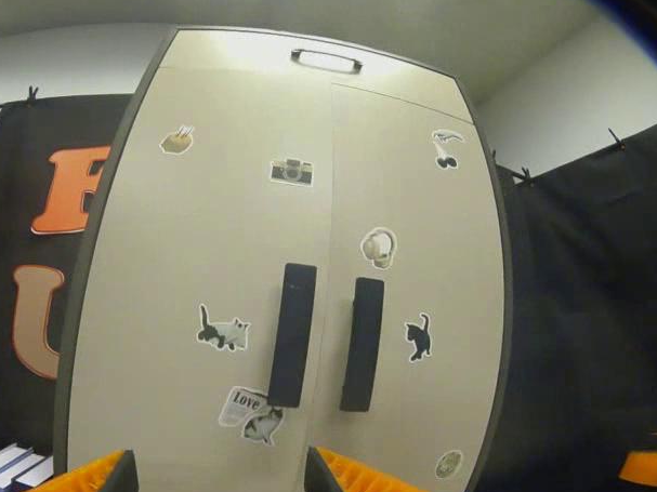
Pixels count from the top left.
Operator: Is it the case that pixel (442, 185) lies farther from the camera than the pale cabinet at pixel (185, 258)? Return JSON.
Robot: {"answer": true}
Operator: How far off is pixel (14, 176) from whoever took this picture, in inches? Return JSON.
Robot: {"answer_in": 28.0}
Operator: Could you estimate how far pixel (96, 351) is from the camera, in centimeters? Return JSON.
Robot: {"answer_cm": 26.5}
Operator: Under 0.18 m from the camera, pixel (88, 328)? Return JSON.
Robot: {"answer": false}
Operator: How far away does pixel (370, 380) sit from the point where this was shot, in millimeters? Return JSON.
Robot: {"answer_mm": 323}
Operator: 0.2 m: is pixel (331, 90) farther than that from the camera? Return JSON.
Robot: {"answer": true}
